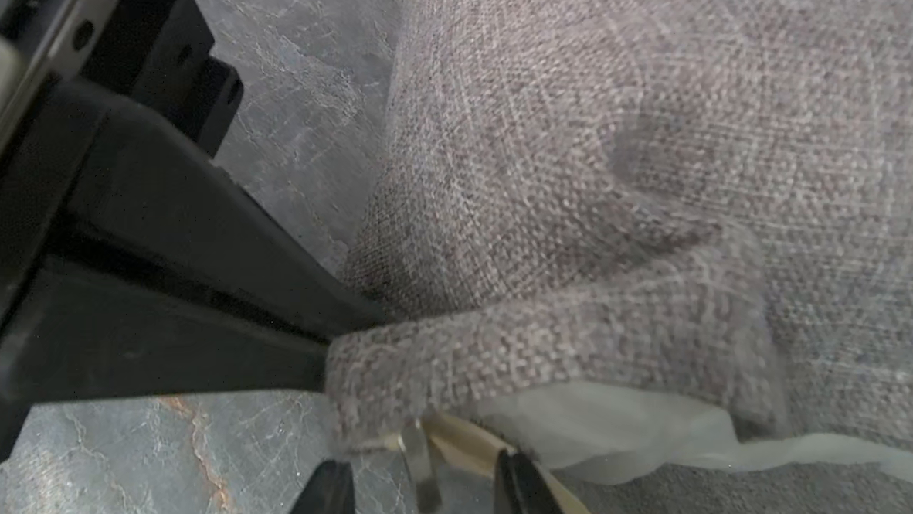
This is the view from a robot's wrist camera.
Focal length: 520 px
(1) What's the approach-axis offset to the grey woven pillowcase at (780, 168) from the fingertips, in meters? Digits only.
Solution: 0.036
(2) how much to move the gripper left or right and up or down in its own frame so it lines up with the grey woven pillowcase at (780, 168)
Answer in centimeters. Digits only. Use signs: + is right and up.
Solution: (7.3, 4.3)
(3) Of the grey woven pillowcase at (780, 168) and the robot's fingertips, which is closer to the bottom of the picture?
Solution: the robot's fingertips
